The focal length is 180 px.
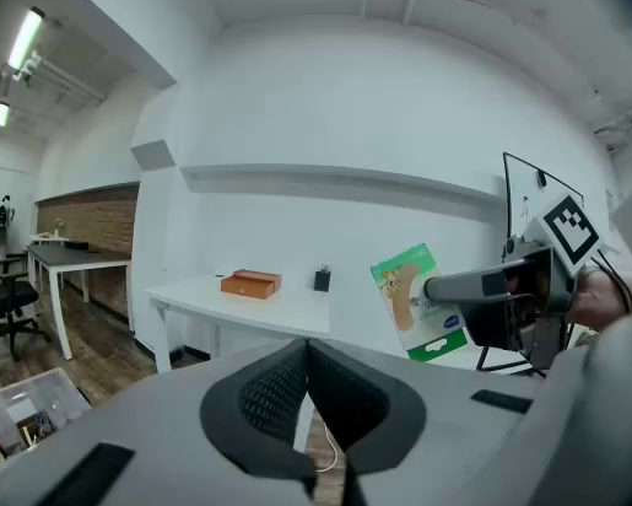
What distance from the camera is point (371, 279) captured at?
1.18 meters

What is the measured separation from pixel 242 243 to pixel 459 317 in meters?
1.27

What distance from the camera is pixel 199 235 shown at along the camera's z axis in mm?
1273

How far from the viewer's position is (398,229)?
1.16 metres

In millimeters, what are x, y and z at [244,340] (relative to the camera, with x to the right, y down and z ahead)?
(-544, 684, 1296)

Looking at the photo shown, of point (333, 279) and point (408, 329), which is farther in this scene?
point (333, 279)

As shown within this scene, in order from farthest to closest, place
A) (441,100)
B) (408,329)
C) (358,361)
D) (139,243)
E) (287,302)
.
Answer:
(139,243) > (441,100) > (287,302) > (408,329) > (358,361)

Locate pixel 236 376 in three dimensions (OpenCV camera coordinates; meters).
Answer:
(-0.031, 0.049, 0.062)

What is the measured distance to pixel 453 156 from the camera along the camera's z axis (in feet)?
3.13

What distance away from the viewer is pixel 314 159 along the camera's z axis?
101.9 centimetres

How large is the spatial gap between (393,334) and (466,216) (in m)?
0.98

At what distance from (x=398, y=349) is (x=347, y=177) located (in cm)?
124.1

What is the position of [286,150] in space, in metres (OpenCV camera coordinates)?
(-0.174, -0.626, 1.030)

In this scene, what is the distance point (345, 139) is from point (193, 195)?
1206 mm

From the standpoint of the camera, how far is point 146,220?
1.10 m

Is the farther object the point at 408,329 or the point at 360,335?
the point at 360,335

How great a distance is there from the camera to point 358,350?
3.70 inches

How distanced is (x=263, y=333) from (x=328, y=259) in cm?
68.7

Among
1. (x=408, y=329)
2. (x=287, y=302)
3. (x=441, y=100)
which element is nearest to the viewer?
(x=408, y=329)

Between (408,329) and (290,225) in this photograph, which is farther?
(290,225)

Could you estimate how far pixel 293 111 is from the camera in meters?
1.02

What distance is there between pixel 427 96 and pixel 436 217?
855 millimetres

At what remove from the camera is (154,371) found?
98.5 cm
